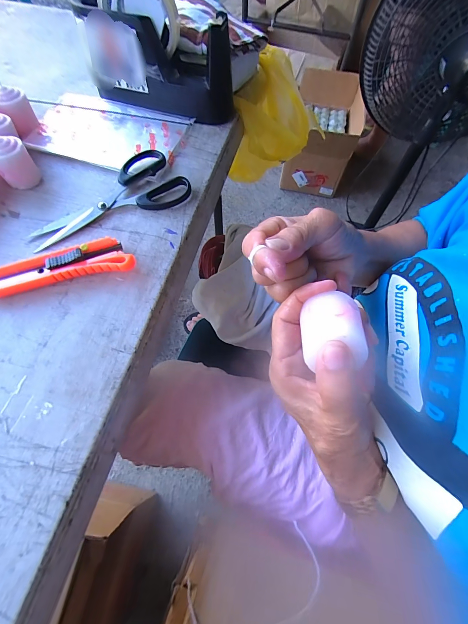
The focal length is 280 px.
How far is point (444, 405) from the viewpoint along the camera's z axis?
0.171 metres

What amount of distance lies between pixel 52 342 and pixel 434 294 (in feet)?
0.996

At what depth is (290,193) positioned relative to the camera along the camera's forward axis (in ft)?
4.280

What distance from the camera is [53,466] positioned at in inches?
8.44

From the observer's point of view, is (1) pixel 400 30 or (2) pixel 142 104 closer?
(2) pixel 142 104

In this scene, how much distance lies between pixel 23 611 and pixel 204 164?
408 millimetres

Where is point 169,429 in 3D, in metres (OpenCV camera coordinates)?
(-0.068, 0.125, 0.315)

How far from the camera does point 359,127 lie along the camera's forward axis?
1255mm

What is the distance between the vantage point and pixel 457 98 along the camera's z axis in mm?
538

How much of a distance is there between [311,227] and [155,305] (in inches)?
6.32

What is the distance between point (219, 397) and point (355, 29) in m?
1.541

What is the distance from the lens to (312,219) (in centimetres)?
18.8

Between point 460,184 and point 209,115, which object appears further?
point 209,115

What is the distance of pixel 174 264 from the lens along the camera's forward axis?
0.952ft

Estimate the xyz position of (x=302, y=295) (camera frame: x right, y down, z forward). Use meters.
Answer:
(0.045, -0.012, 0.182)

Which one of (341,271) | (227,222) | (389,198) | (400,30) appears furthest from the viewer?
(227,222)

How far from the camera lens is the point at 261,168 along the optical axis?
0.503 meters

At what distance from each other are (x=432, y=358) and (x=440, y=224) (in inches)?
6.25

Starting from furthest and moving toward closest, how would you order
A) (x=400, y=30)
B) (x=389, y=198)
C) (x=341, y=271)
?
(x=389, y=198) → (x=400, y=30) → (x=341, y=271)

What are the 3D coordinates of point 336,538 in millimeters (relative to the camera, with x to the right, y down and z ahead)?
(109, 236, 308)

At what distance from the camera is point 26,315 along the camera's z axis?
0.840 ft

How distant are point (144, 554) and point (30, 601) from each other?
0.762m

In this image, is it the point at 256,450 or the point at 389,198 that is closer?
the point at 256,450
